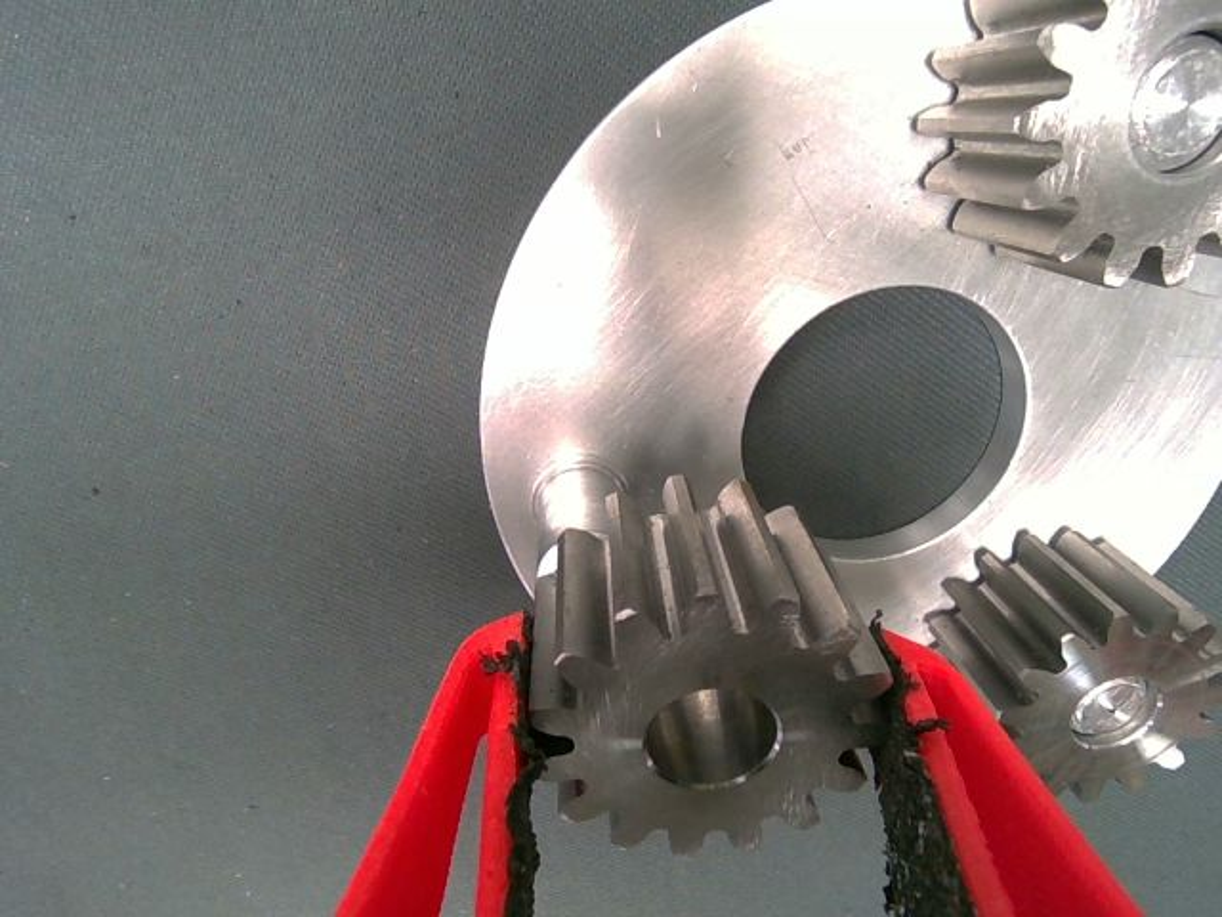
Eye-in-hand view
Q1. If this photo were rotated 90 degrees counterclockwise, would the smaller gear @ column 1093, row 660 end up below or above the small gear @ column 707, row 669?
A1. above

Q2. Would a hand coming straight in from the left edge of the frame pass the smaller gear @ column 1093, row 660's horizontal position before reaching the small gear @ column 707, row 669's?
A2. no

